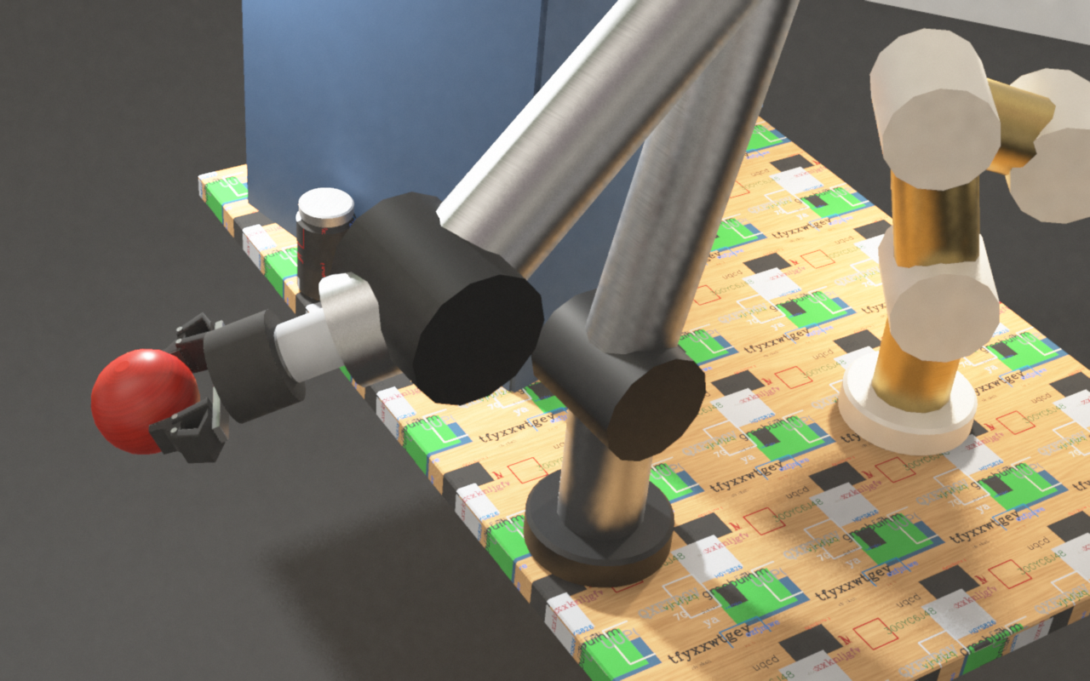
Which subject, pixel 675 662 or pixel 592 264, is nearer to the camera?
pixel 675 662

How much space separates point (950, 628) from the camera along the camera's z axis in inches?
63.08

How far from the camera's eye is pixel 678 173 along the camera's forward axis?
1410 millimetres

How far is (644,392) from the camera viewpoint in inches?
58.42

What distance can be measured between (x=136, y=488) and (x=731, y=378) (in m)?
1.123

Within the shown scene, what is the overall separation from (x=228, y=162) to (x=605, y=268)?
2012mm

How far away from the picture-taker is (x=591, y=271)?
1.814m

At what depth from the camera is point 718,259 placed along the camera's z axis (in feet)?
6.710

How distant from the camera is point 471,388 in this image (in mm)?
1226

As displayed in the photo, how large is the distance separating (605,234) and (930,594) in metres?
0.475

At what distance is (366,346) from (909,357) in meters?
0.725

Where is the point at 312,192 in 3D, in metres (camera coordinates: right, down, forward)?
(-0.244, -0.156, 1.888)

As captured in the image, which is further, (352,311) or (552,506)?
(552,506)

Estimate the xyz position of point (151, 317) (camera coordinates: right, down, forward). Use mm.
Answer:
(-653, -37, 2973)

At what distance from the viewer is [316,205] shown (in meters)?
1.869

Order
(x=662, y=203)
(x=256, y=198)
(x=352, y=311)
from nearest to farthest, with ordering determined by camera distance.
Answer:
(x=352, y=311)
(x=662, y=203)
(x=256, y=198)

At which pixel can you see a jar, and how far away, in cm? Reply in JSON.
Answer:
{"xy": [320, 235], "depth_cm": 186.4}

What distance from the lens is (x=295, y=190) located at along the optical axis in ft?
6.479
